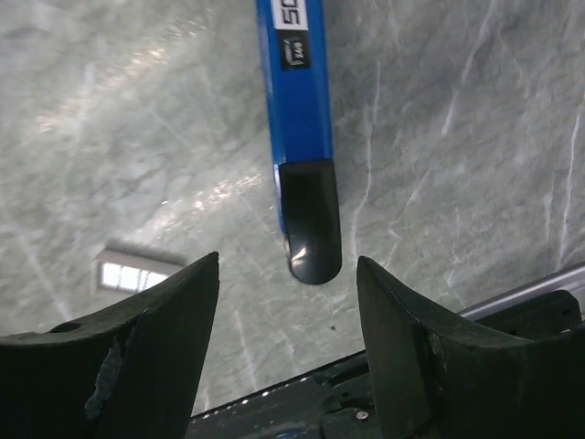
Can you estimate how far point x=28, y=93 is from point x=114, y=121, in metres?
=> 0.045 metres
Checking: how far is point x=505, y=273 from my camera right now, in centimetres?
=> 25.8 centimetres
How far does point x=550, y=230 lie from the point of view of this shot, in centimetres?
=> 24.3 centimetres
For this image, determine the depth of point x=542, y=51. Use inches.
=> 7.5 inches
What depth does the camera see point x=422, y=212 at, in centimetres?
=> 23.3 centimetres
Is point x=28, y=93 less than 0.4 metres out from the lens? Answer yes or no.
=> Yes
